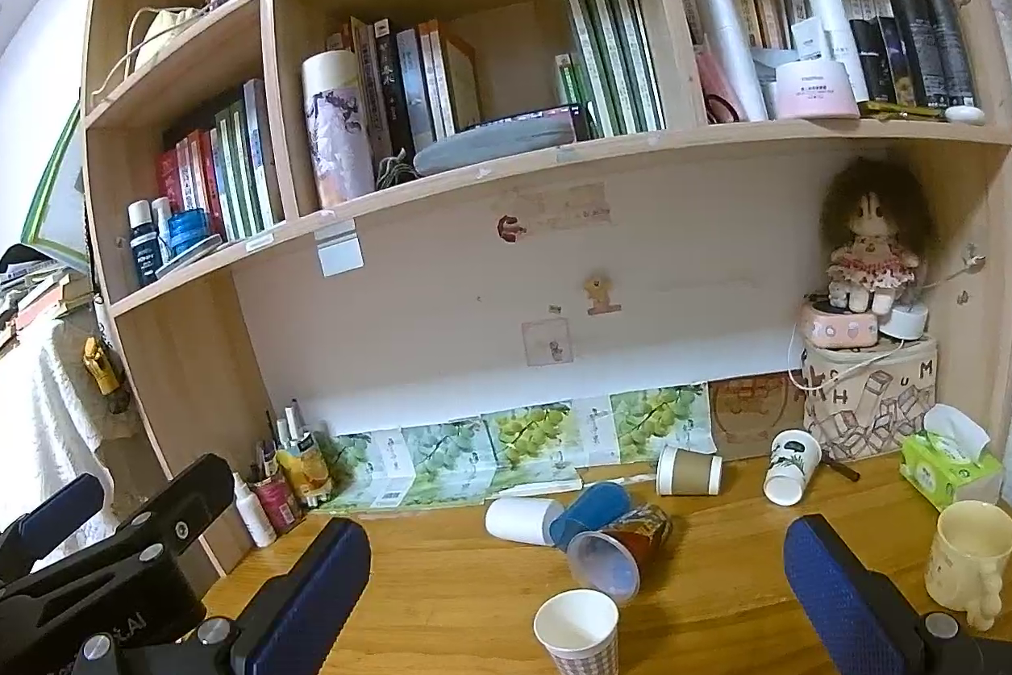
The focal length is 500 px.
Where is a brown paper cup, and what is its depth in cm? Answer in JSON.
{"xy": [689, 470], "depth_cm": 63.0}
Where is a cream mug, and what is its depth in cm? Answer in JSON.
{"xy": [968, 559], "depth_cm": 32.2}
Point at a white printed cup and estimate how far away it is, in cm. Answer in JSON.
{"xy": [791, 474], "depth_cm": 56.9}
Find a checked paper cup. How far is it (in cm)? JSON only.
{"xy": [580, 639], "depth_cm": 38.5}
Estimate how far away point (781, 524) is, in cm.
55.6
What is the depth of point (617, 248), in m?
0.70
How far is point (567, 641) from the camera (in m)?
0.38
